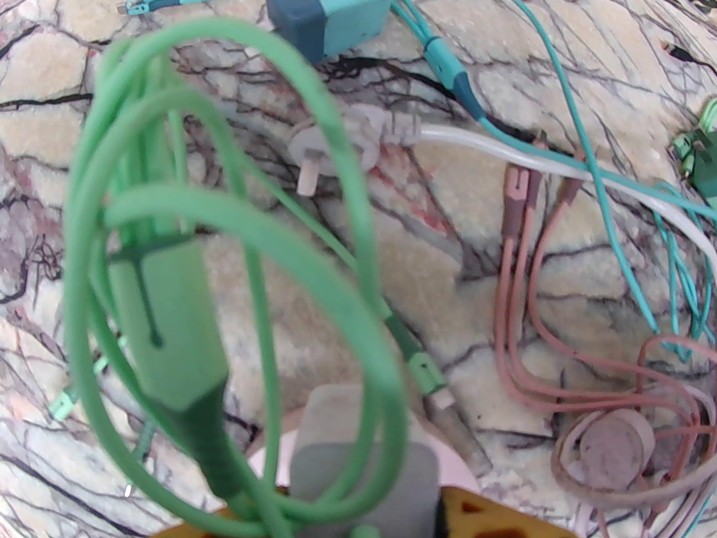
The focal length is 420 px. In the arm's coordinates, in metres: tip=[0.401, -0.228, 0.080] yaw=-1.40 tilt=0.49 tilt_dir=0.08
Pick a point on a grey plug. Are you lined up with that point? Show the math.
Grey plug: at (333, 467)
Going straight down, the gripper lands at: (343, 493)
Error right in the image ≈ -0.003 m
Error up in the image ≈ 0.012 m
Image right, in the arm's axes = (cos(yaw), sin(yaw)) = (cos(-1.40), sin(-1.40)) = (0.170, -0.985)
Image up, in the arm's axes = (-sin(yaw), cos(yaw)) = (0.985, 0.170)
Move = error right × image right + error up × image up = -0.003 × (0.170, -0.985) + 0.012 × (0.985, 0.170) = (0.011, 0.005) m
Goal = tip + move = (0.401, -0.228) + (0.011, 0.005) = (0.412, -0.223) m
Length of the move = √(0.011² + 0.005²) = 0.012 m
Lined up (within 0.02 m)? 0.012 < 0.02, so yes
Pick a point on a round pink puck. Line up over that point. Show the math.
Round pink puck: at (616, 438)
Going straight down, the gripper lands at: (343, 493)
Error right in the image ≈ 0.120 m
Error up in the image ≈ -0.015 m (measured parallel to the ground, though from here the point appears above the landing spot)
Image right, in the arm's axes = (cos(yaw), sin(yaw)) = (cos(-1.40), sin(-1.40)) = (0.170, -0.985)
Image up, in the arm's axes = (-sin(yaw), cos(yaw)) = (0.985, 0.170)
Move = error right × image right + error up × image up = 0.120 × (0.170, -0.985) + (-0.015) × (0.985, 0.170) = (0.006, -0.121) m
Goal = tip + move = (0.401, -0.228) + (0.006, -0.121) = (0.407, -0.349) m
Length of the move = √(0.006² + (-0.121)²) = 0.121 m
Lined up to begin with (within 0.02 m)? 0.121 ≥ 0.02, so no
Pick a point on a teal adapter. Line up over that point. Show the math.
Teal adapter: at (323, 14)
Going straight down, the gripper lands at: (343, 493)
Error right in the image ≈ -0.007 m
Error up in the image ≈ 0.148 m
Image right, in the arm's axes = (cos(yaw), sin(yaw)) = (cos(-1.40), sin(-1.40)) = (0.170, -0.985)
Image up, in the arm's axes = (-sin(yaw), cos(yaw)) = (0.985, 0.170)
Move = error right × image right + error up × image up = -0.007 × (0.170, -0.985) + 0.148 × (0.985, 0.170) = (0.145, 0.032) m
Goal = tip + move = (0.401, -0.228) + (0.145, 0.032) = (0.546, -0.196) m
Length of the move = √(0.145² + 0.032²) = 0.148 m
Lined up to begin with (within 0.02 m)? 0.148 ≥ 0.02, so no
